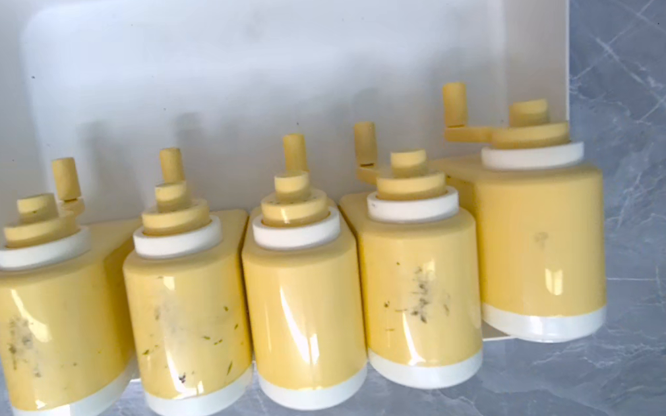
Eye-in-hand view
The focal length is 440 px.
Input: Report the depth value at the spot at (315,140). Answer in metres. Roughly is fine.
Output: 0.24 metres
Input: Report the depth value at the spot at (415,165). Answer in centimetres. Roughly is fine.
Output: 18 centimetres
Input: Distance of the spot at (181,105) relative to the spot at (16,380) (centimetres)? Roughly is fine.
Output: 14 centimetres
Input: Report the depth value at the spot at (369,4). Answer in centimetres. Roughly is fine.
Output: 23 centimetres
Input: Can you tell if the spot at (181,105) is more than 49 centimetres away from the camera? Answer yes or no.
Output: no
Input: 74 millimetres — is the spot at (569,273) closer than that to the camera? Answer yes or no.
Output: no
